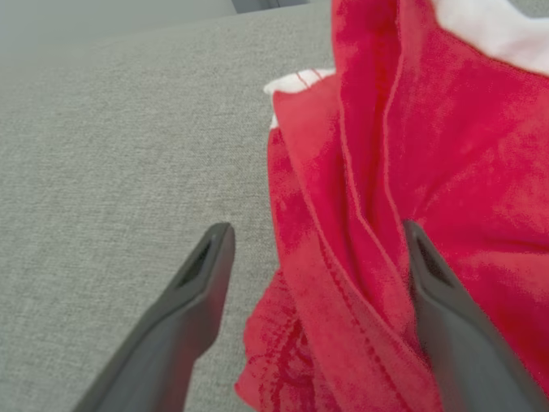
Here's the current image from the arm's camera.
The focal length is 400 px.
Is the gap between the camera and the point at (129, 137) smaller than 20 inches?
Yes

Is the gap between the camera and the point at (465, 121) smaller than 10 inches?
Yes

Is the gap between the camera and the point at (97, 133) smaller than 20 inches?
Yes

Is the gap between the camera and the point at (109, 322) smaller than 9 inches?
Yes

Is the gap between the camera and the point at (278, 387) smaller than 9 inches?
Yes

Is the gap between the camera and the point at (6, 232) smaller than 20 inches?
Yes

